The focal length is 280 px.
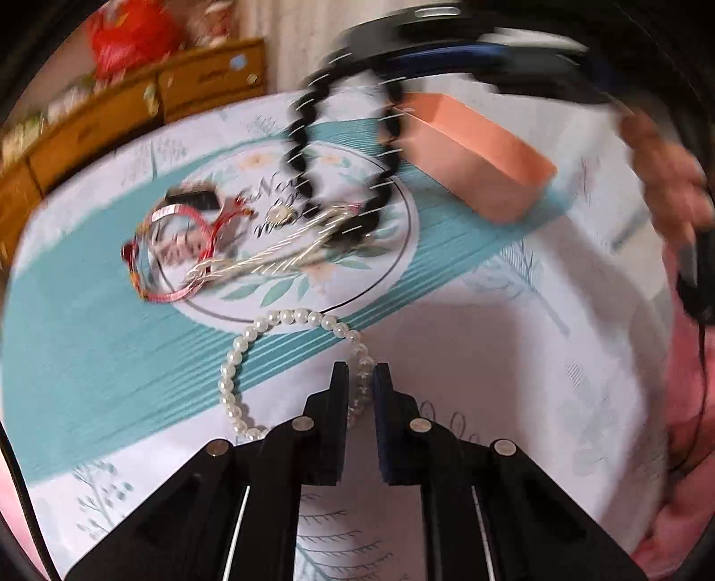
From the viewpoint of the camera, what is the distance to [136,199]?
0.18m

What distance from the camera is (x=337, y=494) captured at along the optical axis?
10.4 cm

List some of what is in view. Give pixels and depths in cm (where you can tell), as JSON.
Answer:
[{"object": "small pearl ring", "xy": [278, 215]}, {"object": "silvery chain", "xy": [267, 263]}, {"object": "red cord bracelet", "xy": [178, 250]}, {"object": "table", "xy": [514, 358], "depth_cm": 15.1}, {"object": "pearl necklace", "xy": [286, 318]}]

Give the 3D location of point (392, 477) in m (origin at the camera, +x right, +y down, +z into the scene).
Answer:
(0.010, 0.049, 0.066)

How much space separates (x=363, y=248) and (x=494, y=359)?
4.28 inches

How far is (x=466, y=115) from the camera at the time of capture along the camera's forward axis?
269mm

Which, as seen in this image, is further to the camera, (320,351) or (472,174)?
(472,174)

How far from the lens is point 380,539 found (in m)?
0.09

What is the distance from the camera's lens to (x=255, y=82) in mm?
631

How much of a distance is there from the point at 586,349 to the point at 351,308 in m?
0.19

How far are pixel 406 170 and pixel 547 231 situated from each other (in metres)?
0.16

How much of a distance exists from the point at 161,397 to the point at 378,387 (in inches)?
4.45

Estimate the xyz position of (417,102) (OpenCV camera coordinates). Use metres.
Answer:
(0.074, -0.243, 0.262)

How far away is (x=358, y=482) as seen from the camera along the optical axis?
0.11 meters

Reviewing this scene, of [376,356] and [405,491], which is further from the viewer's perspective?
[376,356]

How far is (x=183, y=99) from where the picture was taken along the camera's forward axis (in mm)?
531

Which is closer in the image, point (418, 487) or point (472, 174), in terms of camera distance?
point (418, 487)

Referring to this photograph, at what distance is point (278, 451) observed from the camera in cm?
6.7
